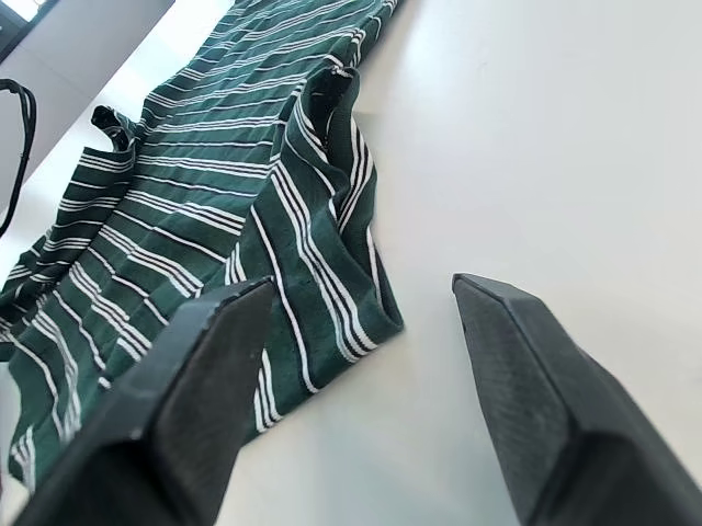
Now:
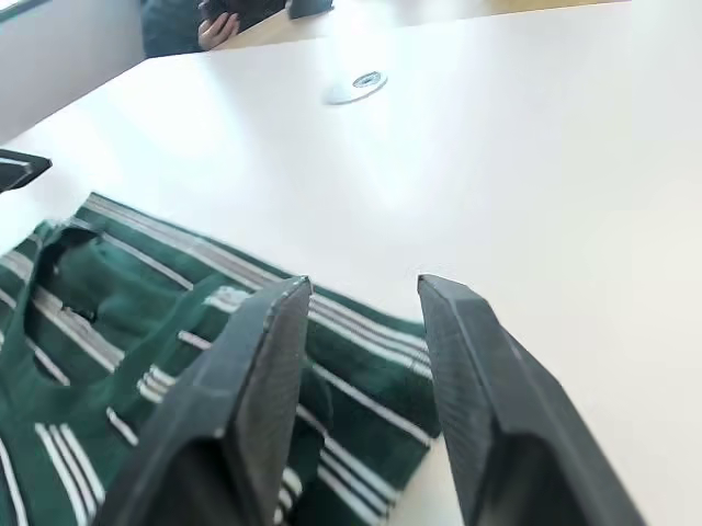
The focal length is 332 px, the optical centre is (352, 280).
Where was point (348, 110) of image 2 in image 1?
out of view
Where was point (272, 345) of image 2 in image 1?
on the gripper
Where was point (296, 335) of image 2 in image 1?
on the gripper
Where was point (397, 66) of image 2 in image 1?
out of view
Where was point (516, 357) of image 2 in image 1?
on the gripper
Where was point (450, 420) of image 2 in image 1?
on the gripper
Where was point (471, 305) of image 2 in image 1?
on the gripper
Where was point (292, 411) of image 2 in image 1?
on the gripper
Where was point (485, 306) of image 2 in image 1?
on the gripper
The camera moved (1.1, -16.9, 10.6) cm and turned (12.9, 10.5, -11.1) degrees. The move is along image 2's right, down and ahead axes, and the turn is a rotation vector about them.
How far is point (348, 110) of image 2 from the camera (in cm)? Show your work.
Match in image 1: out of view, so can't triangulate
Depth ≈ 28.4 cm
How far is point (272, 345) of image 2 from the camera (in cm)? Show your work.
Match in image 1: it moves with the camera, so can't triangulate
Depth ≈ 6.6 cm
